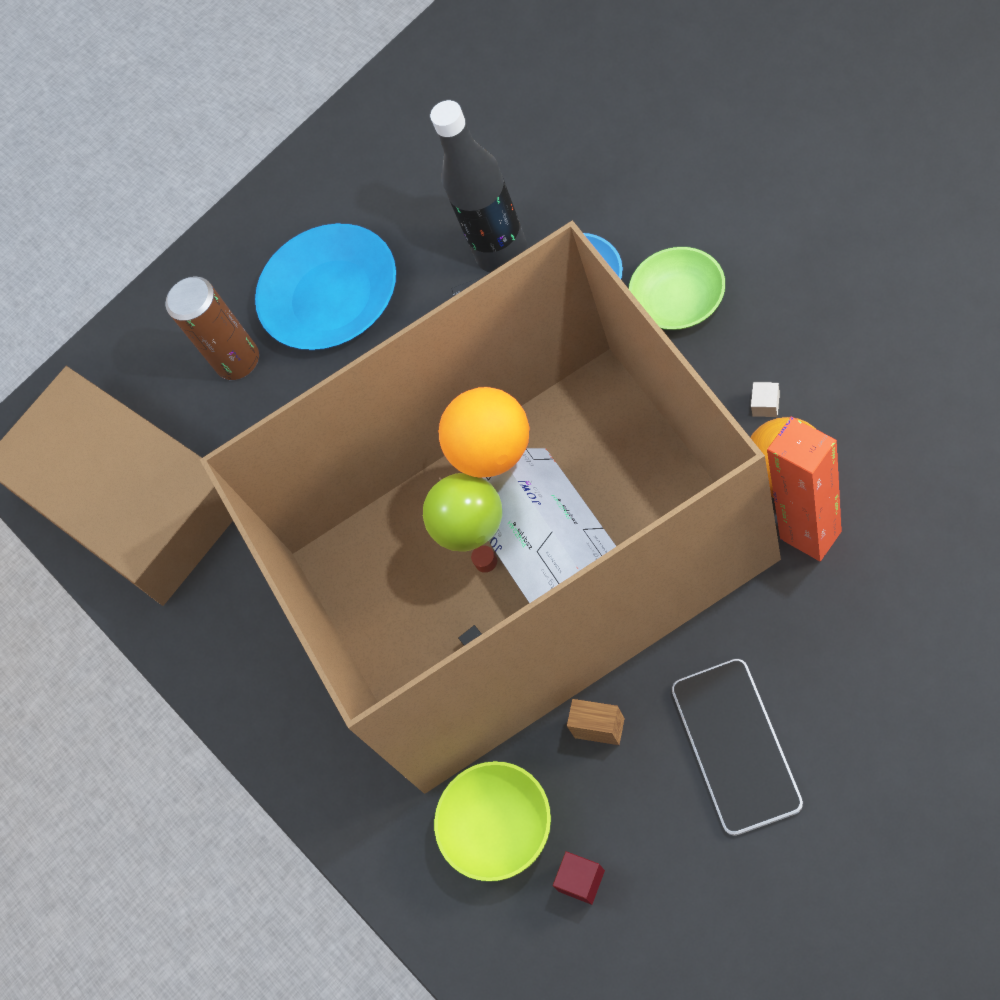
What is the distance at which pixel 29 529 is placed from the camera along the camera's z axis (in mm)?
1572

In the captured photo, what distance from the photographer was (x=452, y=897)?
1.293m

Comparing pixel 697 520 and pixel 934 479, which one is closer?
pixel 697 520

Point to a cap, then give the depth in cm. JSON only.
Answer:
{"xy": [484, 559], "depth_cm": 140.7}

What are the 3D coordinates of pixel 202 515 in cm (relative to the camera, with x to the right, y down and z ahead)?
(-30.4, 1.6, 146.8)

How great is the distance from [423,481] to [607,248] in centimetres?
31.7

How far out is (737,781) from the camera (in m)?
1.270

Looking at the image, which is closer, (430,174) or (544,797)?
(544,797)

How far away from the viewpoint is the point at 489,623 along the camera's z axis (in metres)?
1.394

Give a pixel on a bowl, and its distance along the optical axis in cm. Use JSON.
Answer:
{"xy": [678, 287], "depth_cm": 150.4}

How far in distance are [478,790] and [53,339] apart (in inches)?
70.77

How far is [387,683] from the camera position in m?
1.393

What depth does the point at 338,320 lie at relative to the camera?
5.212 feet

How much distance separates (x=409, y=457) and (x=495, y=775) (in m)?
0.338

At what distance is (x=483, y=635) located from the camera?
115.4 centimetres

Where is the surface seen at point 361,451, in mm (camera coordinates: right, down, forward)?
(-135, -47, 1402)

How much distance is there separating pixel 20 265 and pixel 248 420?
1.550 m

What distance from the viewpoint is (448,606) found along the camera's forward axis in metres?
1.412
